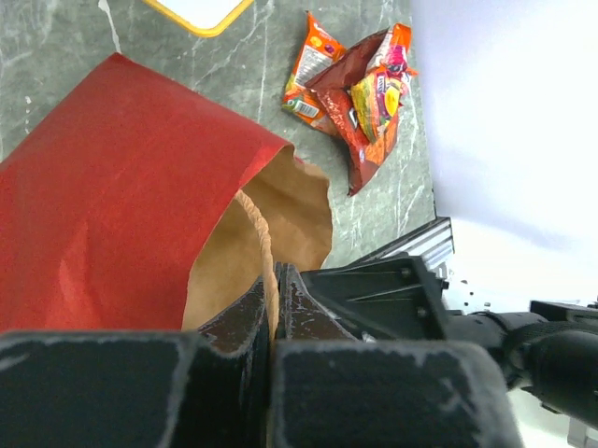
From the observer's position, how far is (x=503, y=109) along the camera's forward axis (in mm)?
715

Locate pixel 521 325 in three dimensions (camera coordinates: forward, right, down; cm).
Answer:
(27.1, 16.8, 7.4)

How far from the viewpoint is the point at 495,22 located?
26.85 inches

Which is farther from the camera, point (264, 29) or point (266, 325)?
point (264, 29)

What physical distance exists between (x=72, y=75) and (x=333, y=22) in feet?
1.371

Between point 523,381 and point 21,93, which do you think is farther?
point 21,93

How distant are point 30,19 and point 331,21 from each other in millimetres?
430

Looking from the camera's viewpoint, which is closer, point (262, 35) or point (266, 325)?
point (266, 325)

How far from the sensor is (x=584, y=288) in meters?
0.703

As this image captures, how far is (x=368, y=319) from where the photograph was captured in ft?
0.720

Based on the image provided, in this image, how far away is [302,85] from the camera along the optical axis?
0.539 metres

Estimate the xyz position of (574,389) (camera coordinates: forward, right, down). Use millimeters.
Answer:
(220, 168, 99)

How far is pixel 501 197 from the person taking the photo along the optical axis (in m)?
0.768

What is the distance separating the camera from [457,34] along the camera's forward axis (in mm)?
739

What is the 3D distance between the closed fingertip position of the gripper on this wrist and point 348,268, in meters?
0.100

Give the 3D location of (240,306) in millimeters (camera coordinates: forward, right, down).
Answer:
(98, -15, 22)

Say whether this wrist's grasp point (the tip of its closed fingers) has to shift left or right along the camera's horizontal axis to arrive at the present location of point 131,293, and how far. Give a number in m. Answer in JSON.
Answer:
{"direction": "left", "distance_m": 0.072}

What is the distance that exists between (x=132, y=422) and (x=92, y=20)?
47.9 centimetres

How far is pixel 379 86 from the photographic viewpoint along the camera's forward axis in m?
0.538

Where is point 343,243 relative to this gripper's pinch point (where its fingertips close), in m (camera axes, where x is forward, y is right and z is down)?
(0.503, 0.079, 0.011)

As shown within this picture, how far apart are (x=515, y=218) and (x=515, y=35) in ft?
1.161

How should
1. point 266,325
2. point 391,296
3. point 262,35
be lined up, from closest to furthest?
point 266,325 < point 391,296 < point 262,35

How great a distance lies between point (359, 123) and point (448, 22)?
376mm

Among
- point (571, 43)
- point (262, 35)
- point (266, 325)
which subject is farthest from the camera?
point (571, 43)

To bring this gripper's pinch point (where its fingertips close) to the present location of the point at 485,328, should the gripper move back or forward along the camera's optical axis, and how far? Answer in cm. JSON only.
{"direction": "forward", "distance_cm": 11.1}

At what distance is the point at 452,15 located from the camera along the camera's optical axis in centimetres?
73.4

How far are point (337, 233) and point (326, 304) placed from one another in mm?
425
